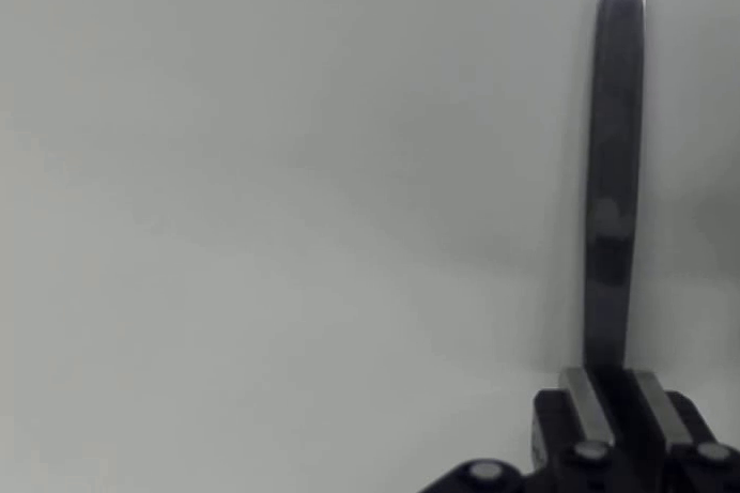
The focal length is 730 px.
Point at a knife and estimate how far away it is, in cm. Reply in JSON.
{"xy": [615, 148], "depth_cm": 16.2}
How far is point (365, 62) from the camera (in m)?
0.165
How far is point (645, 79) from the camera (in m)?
0.163
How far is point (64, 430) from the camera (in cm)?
18.2
